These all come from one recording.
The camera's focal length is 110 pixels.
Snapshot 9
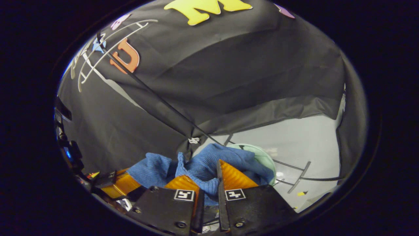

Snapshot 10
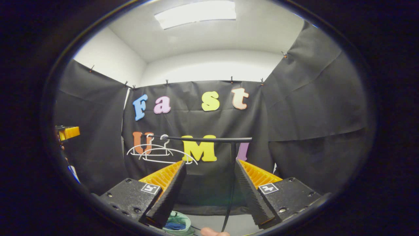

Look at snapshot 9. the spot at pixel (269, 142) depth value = 0.75 metres
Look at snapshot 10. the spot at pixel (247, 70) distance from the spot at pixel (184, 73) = 1.11 metres
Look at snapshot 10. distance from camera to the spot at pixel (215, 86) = 1.18 metres
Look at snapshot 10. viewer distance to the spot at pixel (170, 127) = 1.04 metres
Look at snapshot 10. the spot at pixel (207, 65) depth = 1.71 metres
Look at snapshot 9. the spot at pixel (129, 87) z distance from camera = 0.62 metres
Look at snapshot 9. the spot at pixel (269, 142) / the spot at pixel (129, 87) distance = 1.24 metres
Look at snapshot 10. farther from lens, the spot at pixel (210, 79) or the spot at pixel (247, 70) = the spot at pixel (247, 70)
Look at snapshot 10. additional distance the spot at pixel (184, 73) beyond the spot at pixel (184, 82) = 0.50 metres
